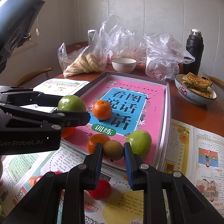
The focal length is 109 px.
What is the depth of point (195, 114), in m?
0.257
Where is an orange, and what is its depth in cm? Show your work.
Pixel: (101, 109)
Edge pixels: (94, 102), (109, 117)
Size in the image = √((109 - 94)² + (117 - 102)²) = 21 px
Real size ≈ 4.3 cm
Distance = focal length × real size / size in the image = 109 × 4.3 / 21 = 22.3 cm
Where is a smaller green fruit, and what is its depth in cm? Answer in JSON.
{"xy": [138, 140], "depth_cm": 14.5}
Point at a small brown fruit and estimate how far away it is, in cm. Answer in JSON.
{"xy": [113, 149], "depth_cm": 11.0}
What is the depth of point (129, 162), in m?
0.086
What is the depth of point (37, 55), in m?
0.760
